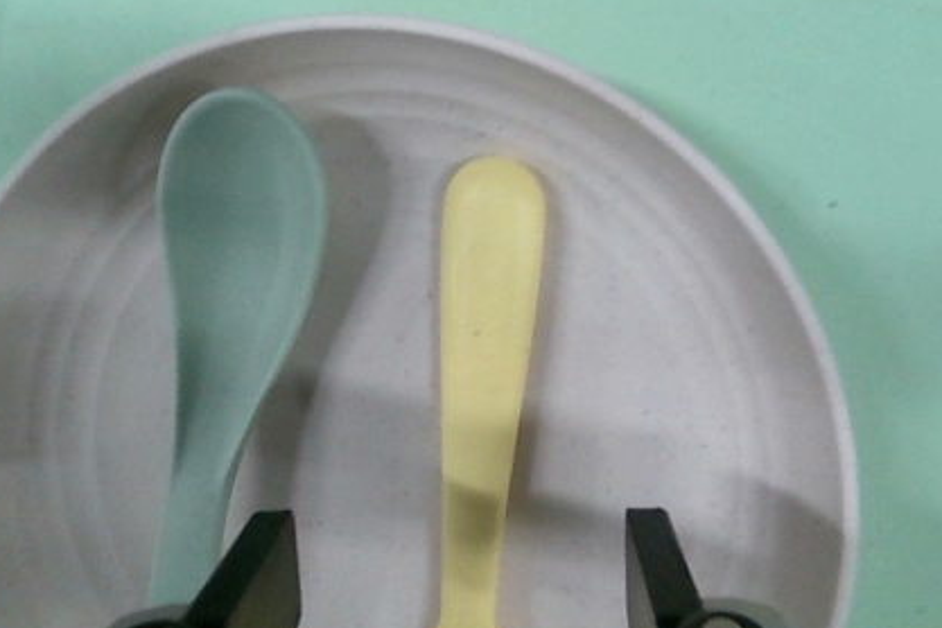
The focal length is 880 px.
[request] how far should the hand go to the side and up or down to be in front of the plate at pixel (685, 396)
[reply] Right by 2 inches, up by 1 inch.
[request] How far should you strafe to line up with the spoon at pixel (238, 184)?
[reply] Left by 2 inches.
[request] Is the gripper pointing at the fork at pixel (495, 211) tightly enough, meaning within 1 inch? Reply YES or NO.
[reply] NO.
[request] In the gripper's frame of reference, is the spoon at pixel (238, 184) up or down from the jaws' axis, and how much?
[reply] Up by 3 inches.
